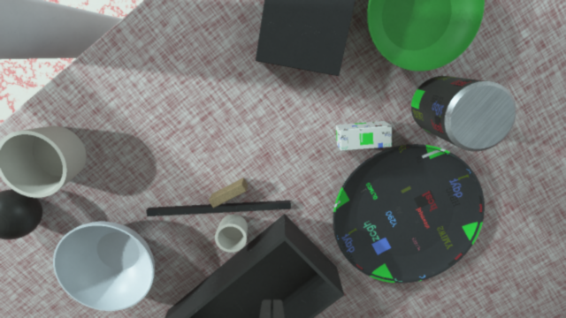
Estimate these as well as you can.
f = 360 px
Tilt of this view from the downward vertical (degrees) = 16
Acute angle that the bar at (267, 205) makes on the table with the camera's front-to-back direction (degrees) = 89
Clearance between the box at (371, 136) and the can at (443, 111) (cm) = 3.6
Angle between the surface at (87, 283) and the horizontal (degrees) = 53
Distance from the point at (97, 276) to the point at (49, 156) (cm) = 18.6
